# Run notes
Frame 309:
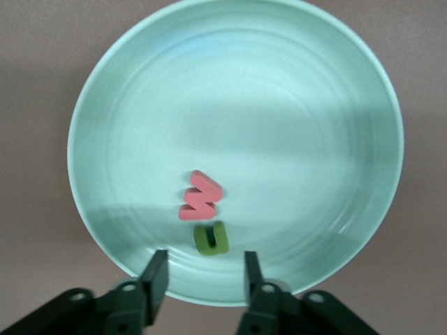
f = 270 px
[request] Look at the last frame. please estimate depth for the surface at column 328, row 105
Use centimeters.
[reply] 17
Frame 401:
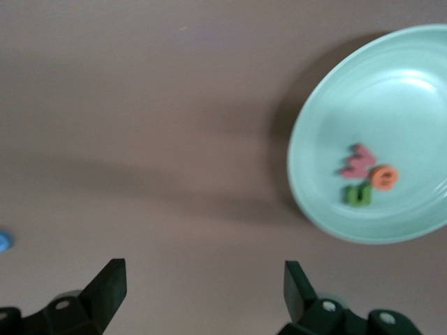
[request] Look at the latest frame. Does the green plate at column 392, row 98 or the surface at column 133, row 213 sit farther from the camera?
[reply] surface at column 133, row 213
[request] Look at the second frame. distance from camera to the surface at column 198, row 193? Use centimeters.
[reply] 28
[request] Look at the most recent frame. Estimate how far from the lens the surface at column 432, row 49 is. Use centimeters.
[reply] 22
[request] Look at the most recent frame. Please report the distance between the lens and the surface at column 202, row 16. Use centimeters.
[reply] 22
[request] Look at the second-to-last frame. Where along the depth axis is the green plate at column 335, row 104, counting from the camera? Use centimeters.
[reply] 17
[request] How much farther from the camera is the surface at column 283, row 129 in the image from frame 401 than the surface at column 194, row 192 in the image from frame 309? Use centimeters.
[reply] 7
